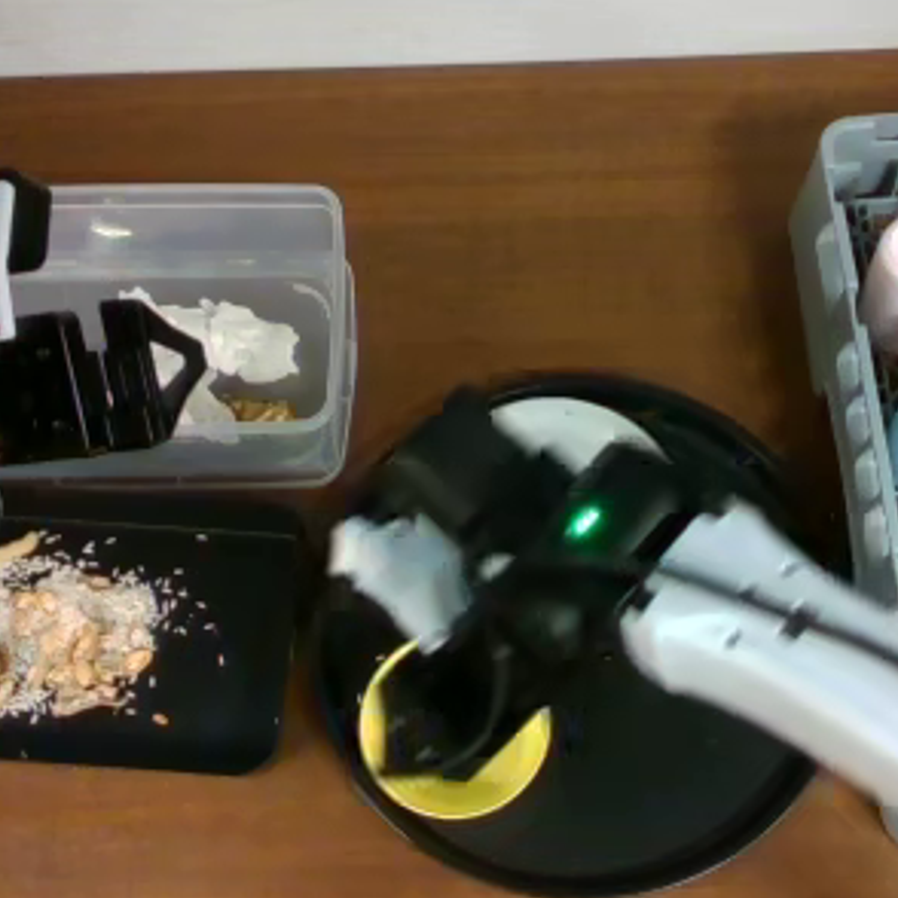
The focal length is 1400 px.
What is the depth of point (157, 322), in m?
0.641
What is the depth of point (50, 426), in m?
0.614
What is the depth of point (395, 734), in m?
0.715
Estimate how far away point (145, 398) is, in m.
0.618
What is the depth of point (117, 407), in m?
0.624
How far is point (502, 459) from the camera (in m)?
0.599
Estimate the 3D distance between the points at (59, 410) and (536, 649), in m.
0.238
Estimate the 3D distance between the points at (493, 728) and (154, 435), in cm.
20.8
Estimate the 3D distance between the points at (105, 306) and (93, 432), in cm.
5.7
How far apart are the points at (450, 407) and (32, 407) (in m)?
0.185
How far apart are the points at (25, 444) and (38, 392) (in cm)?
2.6
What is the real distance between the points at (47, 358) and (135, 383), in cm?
3.8
